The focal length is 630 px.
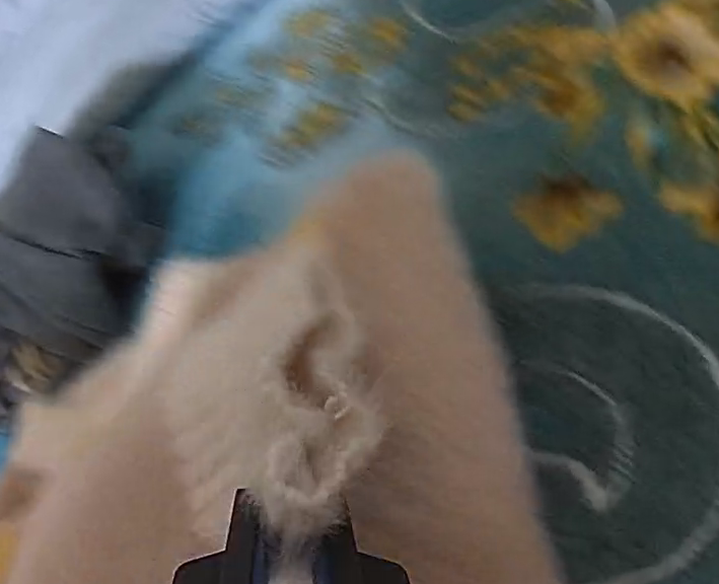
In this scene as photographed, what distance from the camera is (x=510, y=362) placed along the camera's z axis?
0.579ft

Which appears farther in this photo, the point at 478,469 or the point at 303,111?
the point at 303,111

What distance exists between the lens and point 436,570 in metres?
0.126

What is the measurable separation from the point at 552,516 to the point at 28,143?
1.054ft

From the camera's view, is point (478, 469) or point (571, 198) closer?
point (478, 469)

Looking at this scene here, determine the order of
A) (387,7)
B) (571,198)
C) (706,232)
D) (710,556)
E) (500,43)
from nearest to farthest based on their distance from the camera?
1. (710,556)
2. (706,232)
3. (571,198)
4. (500,43)
5. (387,7)

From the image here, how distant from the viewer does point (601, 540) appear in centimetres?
14.0

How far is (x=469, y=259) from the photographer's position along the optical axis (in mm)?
199

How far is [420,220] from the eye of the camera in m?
0.166

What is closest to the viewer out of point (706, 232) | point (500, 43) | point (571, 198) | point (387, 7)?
point (706, 232)

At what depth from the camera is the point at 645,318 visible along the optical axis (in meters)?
0.156

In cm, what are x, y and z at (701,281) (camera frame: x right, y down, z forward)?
(9.2, -0.4, 14.9)

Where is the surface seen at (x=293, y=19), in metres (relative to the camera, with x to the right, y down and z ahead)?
(-0.033, -0.151, 0.320)

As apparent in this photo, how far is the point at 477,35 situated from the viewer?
0.758 ft

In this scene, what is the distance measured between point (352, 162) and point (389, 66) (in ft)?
0.159

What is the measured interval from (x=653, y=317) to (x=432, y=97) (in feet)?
0.409

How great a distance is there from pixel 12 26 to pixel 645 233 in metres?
0.675

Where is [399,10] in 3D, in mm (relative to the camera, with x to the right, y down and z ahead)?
(21, -130, 266)

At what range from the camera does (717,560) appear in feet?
0.395

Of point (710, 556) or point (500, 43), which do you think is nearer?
point (710, 556)

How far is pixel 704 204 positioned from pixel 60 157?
28.9 cm

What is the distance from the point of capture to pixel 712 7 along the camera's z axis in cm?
16.9

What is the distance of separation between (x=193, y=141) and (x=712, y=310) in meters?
0.283
